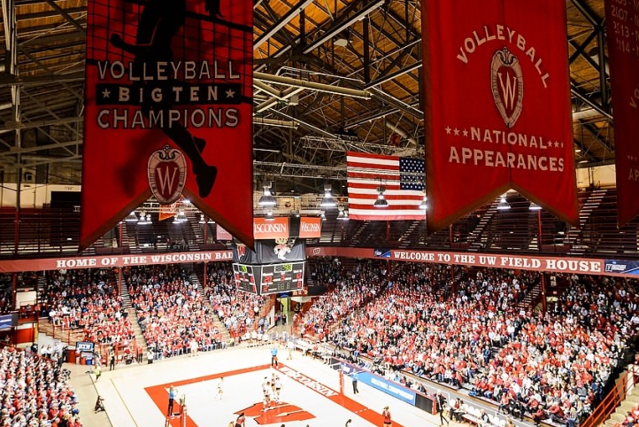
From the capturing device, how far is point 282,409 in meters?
18.8

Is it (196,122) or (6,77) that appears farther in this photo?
(6,77)

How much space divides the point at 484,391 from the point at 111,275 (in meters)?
25.0

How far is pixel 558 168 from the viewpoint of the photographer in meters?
4.39

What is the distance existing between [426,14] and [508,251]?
19666 mm

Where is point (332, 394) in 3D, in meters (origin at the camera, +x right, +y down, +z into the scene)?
(0.56, 7.47, 20.42)

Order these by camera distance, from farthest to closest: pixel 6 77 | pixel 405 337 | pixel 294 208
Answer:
pixel 294 208, pixel 405 337, pixel 6 77

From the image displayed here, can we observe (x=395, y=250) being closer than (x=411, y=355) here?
No

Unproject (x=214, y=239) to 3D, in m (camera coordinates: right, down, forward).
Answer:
(-7.16, 1.77, 34.03)

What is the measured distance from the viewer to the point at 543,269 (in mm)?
19546

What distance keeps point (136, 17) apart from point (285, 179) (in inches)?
1378

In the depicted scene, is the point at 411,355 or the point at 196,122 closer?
the point at 196,122

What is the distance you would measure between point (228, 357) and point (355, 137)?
13763 millimetres

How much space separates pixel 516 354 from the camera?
61.1 ft

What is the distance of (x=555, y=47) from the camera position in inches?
176

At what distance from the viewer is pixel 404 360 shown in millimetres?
21783

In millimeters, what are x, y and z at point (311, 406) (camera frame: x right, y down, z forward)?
(-299, 7455, 19214)

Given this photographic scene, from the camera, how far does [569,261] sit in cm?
1870

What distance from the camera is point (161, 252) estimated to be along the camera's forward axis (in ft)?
101

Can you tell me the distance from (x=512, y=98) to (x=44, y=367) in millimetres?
21635

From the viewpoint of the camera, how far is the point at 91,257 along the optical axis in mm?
27277

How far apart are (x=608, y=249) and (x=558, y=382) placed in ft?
20.6

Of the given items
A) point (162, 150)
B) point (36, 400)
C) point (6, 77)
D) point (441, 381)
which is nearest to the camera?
point (162, 150)
